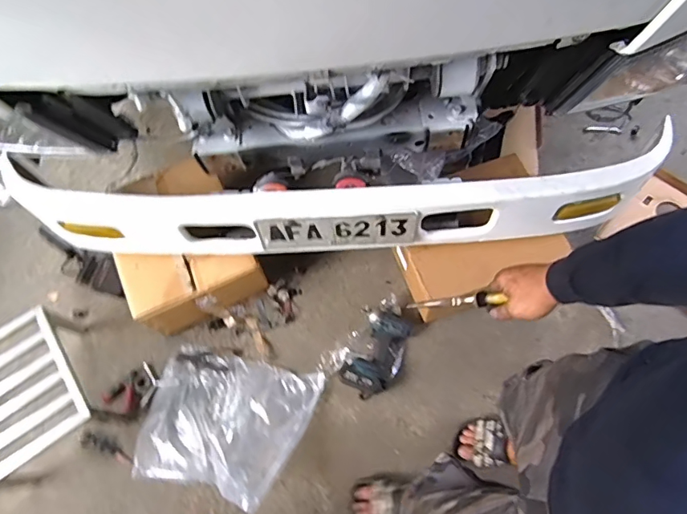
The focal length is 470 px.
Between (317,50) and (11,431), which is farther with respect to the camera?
(11,431)

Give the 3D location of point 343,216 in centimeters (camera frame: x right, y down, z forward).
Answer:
(0.1, -9.6, 111.4)

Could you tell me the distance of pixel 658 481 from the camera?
0.290 meters

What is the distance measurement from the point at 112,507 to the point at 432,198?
3.815 feet

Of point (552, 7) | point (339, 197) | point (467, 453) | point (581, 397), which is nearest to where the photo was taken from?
point (581, 397)

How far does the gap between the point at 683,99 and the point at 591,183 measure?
864 millimetres

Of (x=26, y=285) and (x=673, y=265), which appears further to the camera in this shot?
(x=26, y=285)

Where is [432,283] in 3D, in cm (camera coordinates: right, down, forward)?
(23.1, 6.9, 122.9)

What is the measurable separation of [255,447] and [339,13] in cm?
106.9

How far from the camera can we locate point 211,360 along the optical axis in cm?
139.0

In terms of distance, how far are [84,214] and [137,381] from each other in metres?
0.499

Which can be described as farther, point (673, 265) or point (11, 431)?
point (11, 431)

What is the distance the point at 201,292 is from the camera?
1280 mm

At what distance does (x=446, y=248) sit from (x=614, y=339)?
590 mm

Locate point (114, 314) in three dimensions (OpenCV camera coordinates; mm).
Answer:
(-706, 178, 1479)

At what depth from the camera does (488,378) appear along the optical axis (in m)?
1.328

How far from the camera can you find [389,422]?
1302 millimetres

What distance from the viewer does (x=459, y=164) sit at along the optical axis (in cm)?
154.4

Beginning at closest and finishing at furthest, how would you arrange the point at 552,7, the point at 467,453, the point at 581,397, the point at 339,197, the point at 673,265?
the point at 673,265, the point at 581,397, the point at 552,7, the point at 339,197, the point at 467,453

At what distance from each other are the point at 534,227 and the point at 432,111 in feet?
1.385

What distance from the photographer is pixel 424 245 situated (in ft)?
4.076

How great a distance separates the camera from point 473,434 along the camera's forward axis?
4.090 ft

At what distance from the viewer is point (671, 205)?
1513mm
